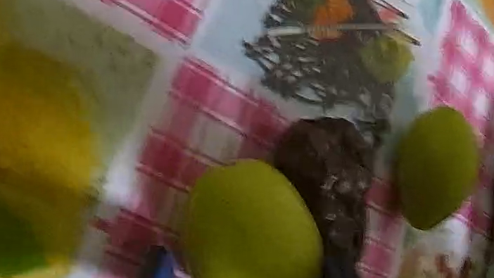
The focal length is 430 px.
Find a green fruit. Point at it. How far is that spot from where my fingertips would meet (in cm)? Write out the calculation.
Where the fingertips would meet: at (241, 255), depth ≈ 13.1 cm
Green fruit: at (249, 234), depth ≈ 10.7 cm
Forward = object depth - fingertip depth = 10.7 - 13.1 = -2.4 cm
Right of the fingertips ≈ 0.2 cm
Down from the fingertips ≈ -1.2 cm
Distance = sqrt(forward^2 + right^2 + down^2) = sqrt((-2.4)^2 + 0.2^2 + (-1.2)^2) = 2.7 cm
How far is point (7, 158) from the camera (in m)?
0.11
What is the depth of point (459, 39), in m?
0.22
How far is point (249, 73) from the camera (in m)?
0.15
